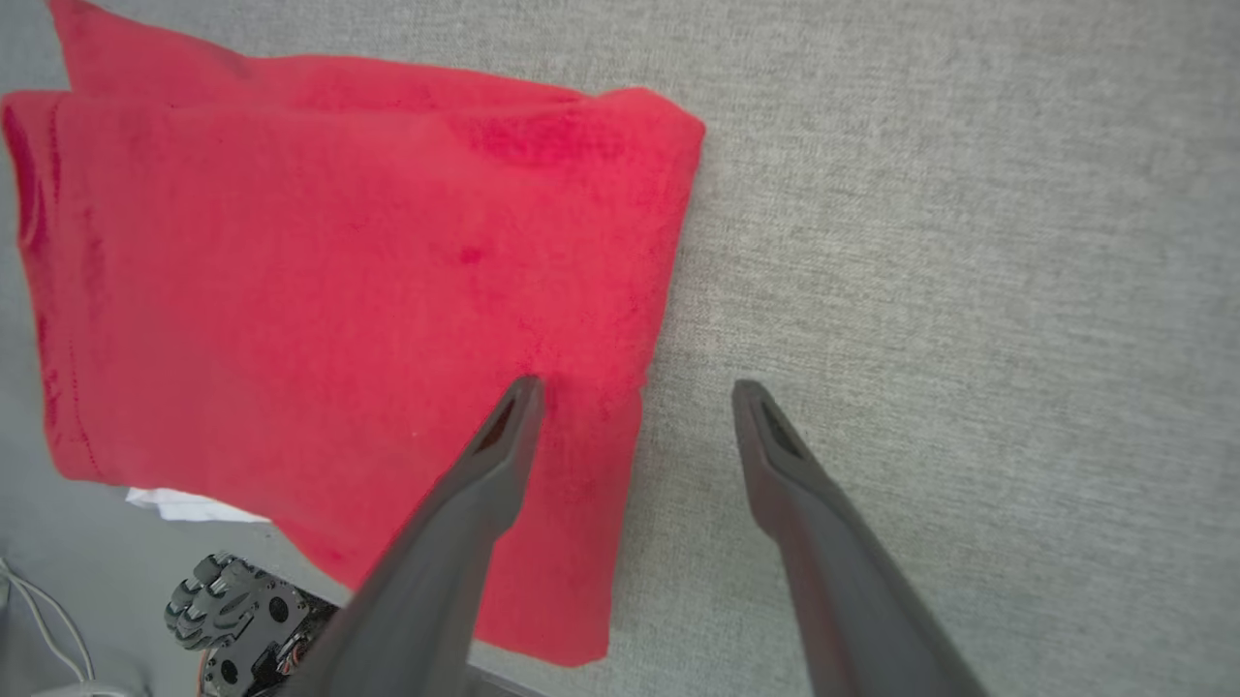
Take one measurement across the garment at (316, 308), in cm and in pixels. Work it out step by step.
Real size ≈ 14.9 cm
Edges: (276, 523), (364, 59)
Size in pixels = sqrt((364 - 276)^2 + (523 - 59)^2) = 472 px
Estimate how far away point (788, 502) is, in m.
0.077
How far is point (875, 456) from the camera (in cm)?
12.4
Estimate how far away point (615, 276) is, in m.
0.118
